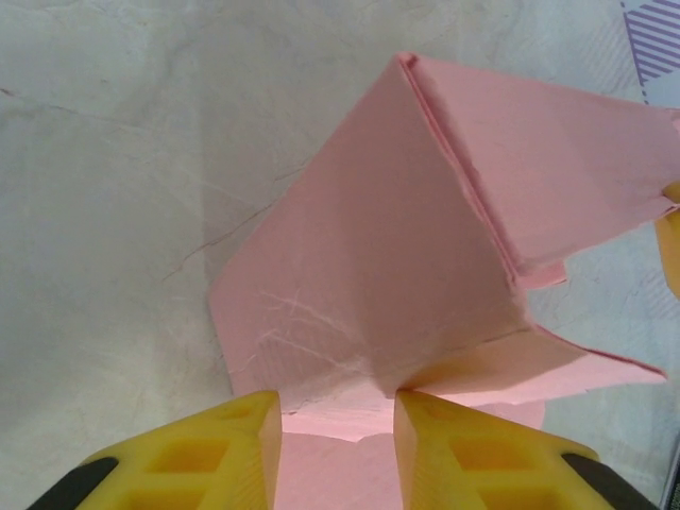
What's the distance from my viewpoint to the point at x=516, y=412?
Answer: 24.4 cm
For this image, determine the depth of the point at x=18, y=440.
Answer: 10.4 cm
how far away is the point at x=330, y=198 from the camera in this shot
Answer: 8.5 cm
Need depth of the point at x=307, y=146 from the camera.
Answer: 17.0 cm
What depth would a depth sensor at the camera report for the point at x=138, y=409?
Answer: 12.2 cm
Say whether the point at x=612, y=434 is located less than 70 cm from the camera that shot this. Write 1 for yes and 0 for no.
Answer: 1
